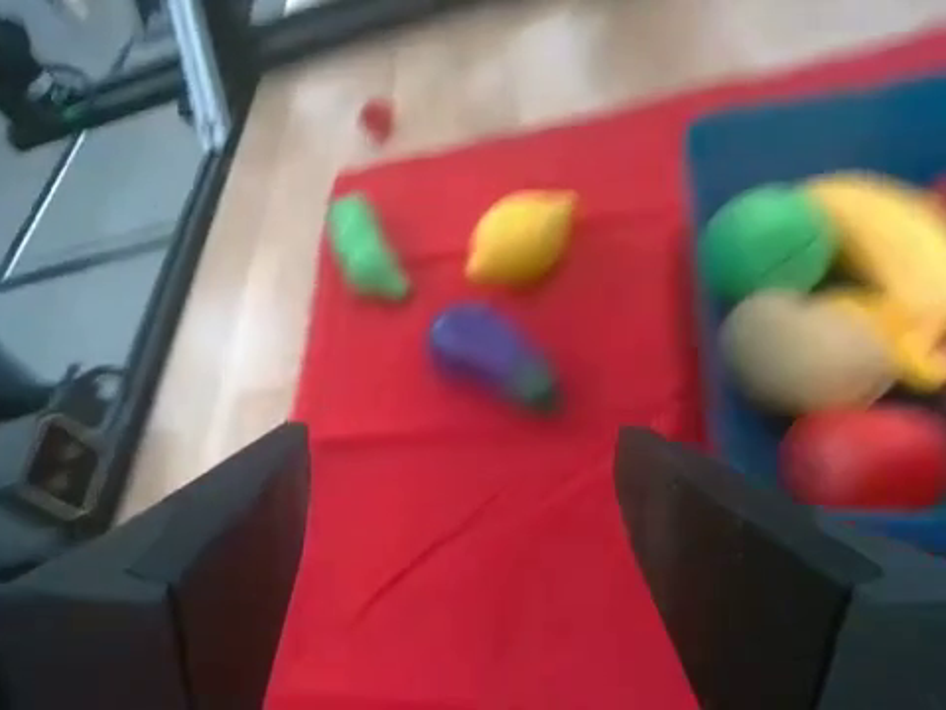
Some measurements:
Question: Is the banana at 911,245 positioned to the left or right of the gripper in this frame?
Answer: Pretty sure it's right.

Question: How much should the hand move up or down, in its own frame, to line up with the banana at 911,245?
Answer: 0.9 centimeters up relative to the gripper axis.

Question: The banana at 911,245: how far in front of the fingers, along the direction the hand points?
Answer: Around 14.8 centimeters to go.

